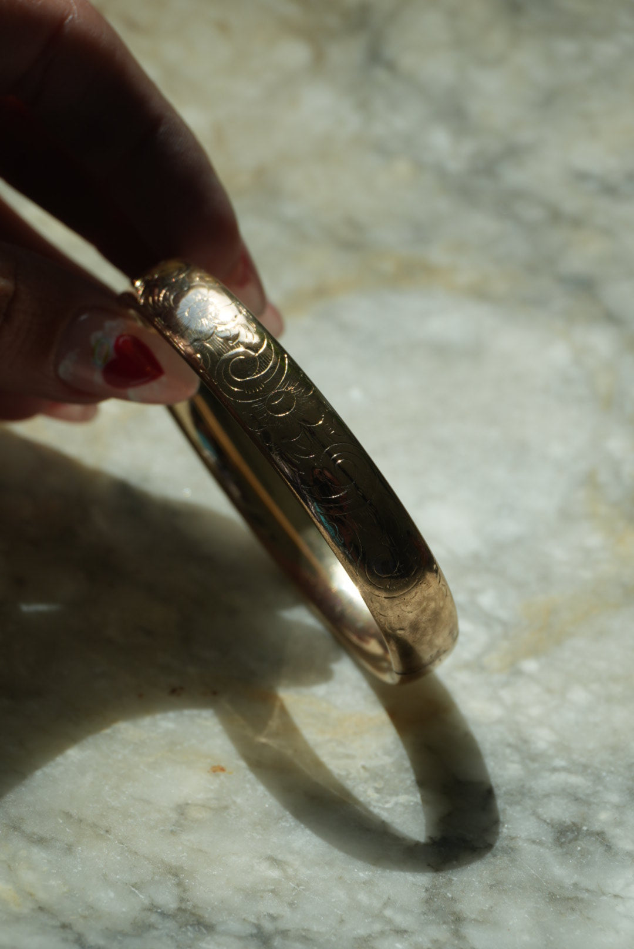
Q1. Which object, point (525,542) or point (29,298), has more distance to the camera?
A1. Point (525,542)

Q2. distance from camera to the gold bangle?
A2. 173 mm

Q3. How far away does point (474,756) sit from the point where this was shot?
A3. 188 mm

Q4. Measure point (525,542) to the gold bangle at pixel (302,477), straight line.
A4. 57 mm

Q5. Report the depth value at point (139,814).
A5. 175 mm

